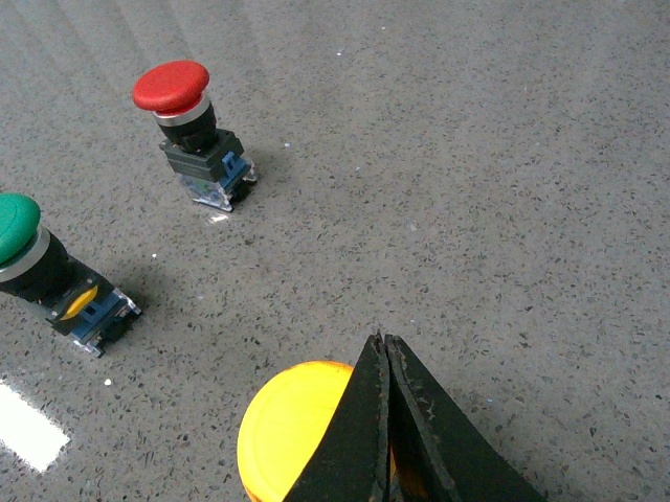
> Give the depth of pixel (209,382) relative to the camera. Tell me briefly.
Around 17.7 cm.
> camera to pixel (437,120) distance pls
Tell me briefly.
Depth: 25.2 cm.
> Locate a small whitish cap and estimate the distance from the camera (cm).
This photo doesn't show any small whitish cap.
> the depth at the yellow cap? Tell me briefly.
9.0 cm.
